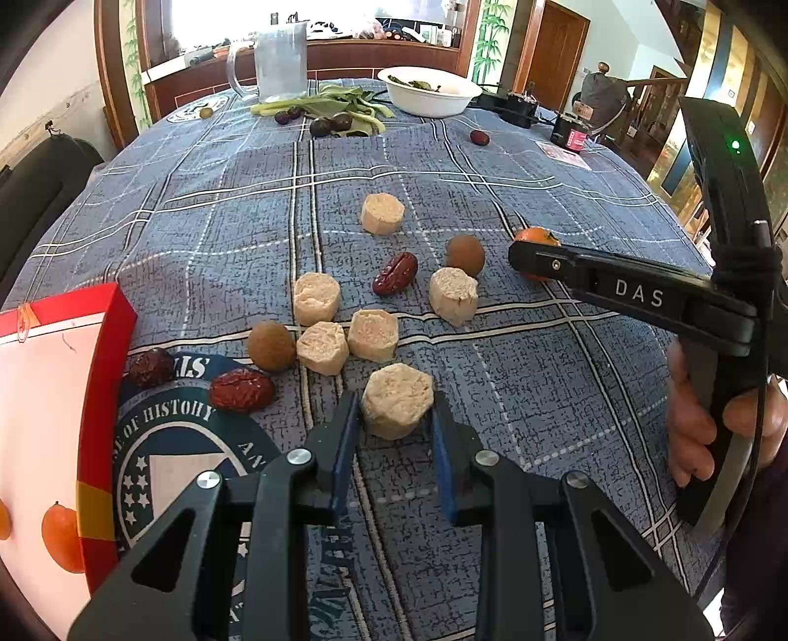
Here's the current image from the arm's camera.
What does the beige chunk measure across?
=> 0.024 metres.
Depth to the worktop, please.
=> 0.141 metres.
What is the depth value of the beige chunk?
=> 0.107 metres.
